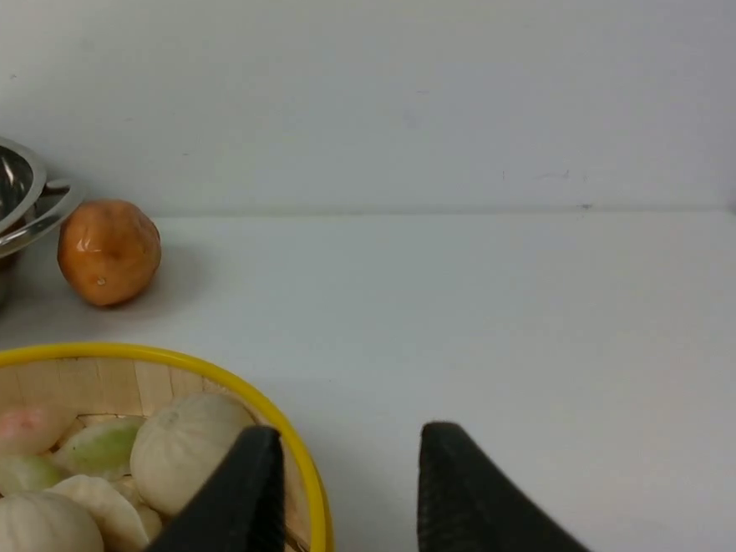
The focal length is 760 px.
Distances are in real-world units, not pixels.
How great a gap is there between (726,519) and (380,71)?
36.5 cm

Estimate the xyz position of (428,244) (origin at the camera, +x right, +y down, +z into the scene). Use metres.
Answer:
(0.044, -0.023, 0.561)

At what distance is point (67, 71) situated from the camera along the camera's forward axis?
0.552 m

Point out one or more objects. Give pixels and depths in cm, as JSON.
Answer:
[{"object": "steamer", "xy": [51, 351], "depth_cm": 34.0}]

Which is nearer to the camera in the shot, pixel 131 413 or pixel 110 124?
pixel 131 413

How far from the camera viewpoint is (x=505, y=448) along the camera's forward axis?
1.197 feet

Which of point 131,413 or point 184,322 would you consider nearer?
point 131,413

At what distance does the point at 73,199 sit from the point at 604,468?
12.97 inches

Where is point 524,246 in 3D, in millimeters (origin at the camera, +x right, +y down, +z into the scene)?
(112, -21, 553)

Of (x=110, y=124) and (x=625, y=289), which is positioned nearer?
(x=625, y=289)

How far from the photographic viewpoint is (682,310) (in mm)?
476

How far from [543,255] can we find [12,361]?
1.166 feet

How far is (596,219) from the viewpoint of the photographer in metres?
0.593

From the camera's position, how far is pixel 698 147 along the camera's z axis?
58.4cm

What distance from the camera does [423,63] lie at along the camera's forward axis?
21.63 inches

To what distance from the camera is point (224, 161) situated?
59.2 centimetres

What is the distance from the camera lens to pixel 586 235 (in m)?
0.569

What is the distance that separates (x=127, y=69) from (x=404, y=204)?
0.234 metres
